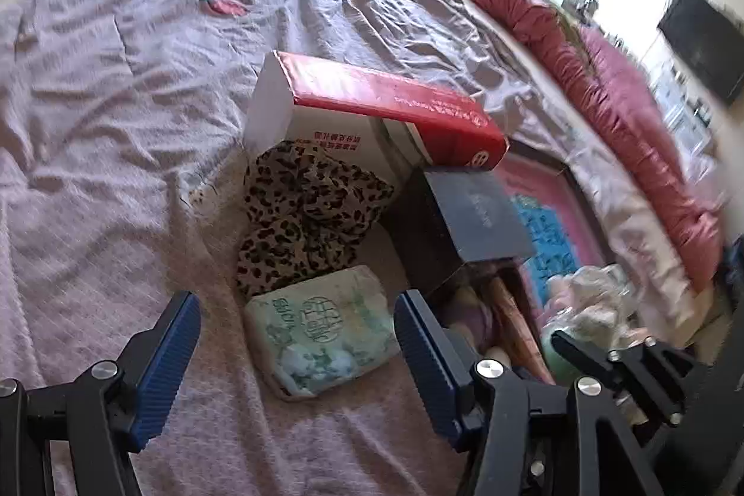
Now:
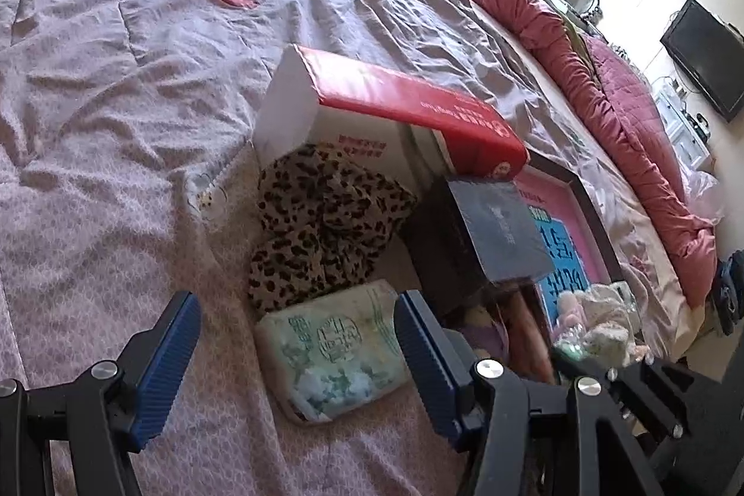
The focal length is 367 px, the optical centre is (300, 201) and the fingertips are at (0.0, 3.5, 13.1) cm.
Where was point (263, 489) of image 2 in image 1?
[251, 460]
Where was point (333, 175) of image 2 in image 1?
[310, 168]
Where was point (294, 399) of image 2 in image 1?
[278, 375]
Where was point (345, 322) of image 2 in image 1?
[326, 304]
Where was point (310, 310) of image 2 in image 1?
[293, 293]
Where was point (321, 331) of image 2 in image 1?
[303, 312]
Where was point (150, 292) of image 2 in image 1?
[147, 280]
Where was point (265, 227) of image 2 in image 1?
[251, 219]
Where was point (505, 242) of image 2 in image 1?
[481, 226]
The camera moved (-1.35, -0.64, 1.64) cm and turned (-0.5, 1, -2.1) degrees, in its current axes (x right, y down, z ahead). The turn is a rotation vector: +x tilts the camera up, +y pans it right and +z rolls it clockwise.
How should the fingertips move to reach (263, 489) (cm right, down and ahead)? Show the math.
Match in image 1: (251, 460)
Lens distortion: too large to triangulate
Depth: about 11.7 cm
Right of the camera: about -1.5 cm
Down from the camera: about 11.9 cm
Offset = (right, down, depth) - fingertips = (-1.5, 11.9, 11.7) - (0.0, 3.5, 13.1) = (-1.5, 8.4, -1.4) cm
Between the fingers? no
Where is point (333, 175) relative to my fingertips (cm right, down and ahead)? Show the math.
Match in image 1: (310, 168)
Lens distortion: small
Without the rotation = (310, 168) rotated by (0.5, -1, 2.1) degrees = (305, 165)
Disparity in x = 305 - 333 = -28 px
Pixels from centre = 305 - 300 = 5 px
Depth = (focal length * move right - pixels from centre * move ahead) / disparity = (367 * (-1.35) - 5 * 1.64) / (-28) = (-495.45 - 8.2) / (-28) = -503.65 / (-28) = 18.0 cm
Right of the camera = (x - centre x) * depth / focal length = (333 - 300) * 18.0 / 367 = 1.6 cm
Down from the camera = (y - centre y) * depth / focal length = (175 - 201) * 18.0 / 367 = -1.3 cm
Offset = (right, down, depth) - fingertips = (1.6, -1.3, 18.0) - (0.0, 3.5, 13.1) = (1.6, -4.8, 4.9) cm
Between the fingers? no
